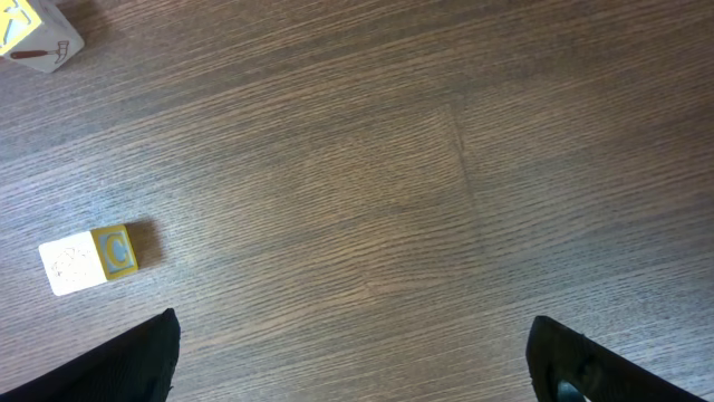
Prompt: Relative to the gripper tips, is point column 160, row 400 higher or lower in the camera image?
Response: Lower

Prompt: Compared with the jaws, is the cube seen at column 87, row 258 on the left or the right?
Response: Left

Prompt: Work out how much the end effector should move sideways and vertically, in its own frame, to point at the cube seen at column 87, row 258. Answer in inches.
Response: Left by 5.7 inches, then down by 1.5 inches

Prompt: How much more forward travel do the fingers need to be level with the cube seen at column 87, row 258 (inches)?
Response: 3.5 inches

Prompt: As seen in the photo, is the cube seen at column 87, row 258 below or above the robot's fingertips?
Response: Above

